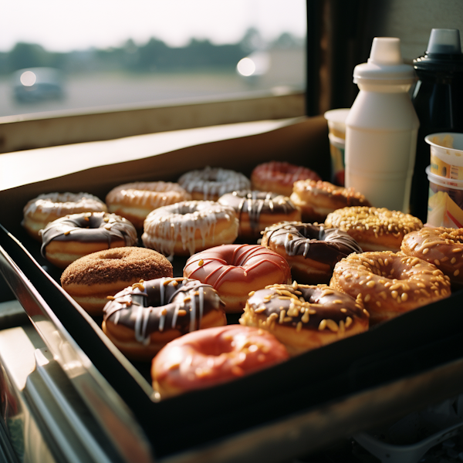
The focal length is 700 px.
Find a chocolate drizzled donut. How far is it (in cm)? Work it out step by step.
Position in the image: (305, 315)
Endpoints: (245, 310), (367, 319)
Size in pixels = √((367 − 245)² + (319 − 310)²) = 122 px
Real size ≈ 8.9 cm
Distance from the camera = focal length × real size ÷ size in pixels = 700 × 8.9 ÷ 122 = 51.1 cm
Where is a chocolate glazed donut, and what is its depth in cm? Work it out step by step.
Position in the image: (160, 313)
Endpoints: (103, 330), (219, 298)
Size in pixels = √((219 − 103)² + (330 − 298)²) = 120 px
Real size ≈ 8.8 cm
Distance from the camera = focal length × real size ÷ size in pixels = 700 × 8.8 ÷ 120 = 51.3 cm
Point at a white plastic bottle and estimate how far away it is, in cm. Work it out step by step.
Position in the image: (382, 128)
Endpoints: (380, 207), (383, 37)
Size in pixels = √((383 − 380)² + (207 − 37)²) = 170 px
Real size ≈ 16.8 cm
Distance from the camera = focal length × real size ÷ size in pixels = 700 × 16.8 ÷ 170 = 69.2 cm
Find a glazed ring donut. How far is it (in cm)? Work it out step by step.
Position in the image: (213, 357)
Endpoints: (151, 374), (281, 343)
Size in pixels = √((281 − 151)² + (374 − 343)²) = 134 px
Real size ≈ 8.7 cm
Distance from the camera = focal length × real size ÷ size in pixels = 700 × 8.7 ÷ 134 = 45.4 cm
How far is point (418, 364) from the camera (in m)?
0.46
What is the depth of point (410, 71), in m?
0.68
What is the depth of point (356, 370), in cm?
43.6
